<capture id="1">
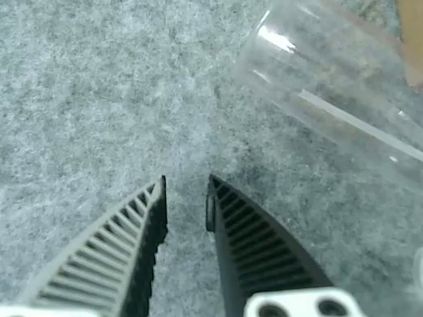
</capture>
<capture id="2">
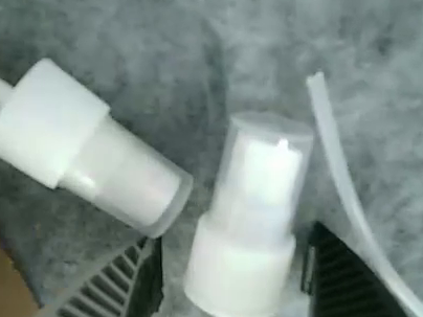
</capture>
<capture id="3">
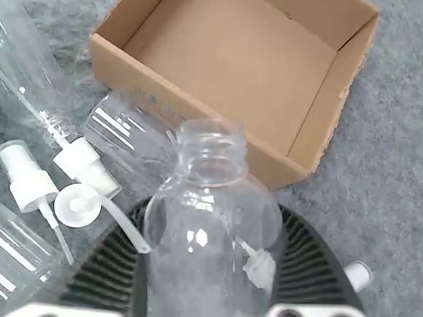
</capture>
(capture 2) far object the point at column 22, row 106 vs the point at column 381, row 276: the point at column 381, row 276
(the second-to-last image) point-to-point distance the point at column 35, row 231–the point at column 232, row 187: 68 mm
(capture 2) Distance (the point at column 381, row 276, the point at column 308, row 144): 49 mm
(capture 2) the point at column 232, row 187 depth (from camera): 116 mm
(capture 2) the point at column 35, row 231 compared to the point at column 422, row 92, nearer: the point at column 422, row 92
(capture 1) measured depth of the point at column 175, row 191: 179 mm
